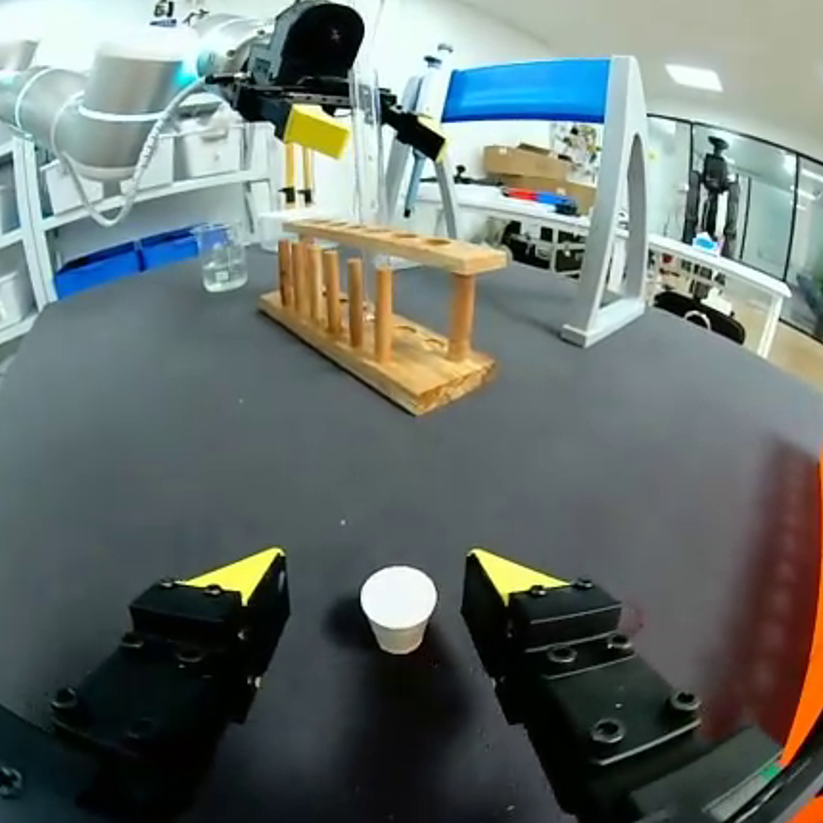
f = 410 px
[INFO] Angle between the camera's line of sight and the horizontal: 34°
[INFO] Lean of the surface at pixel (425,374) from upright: 88°
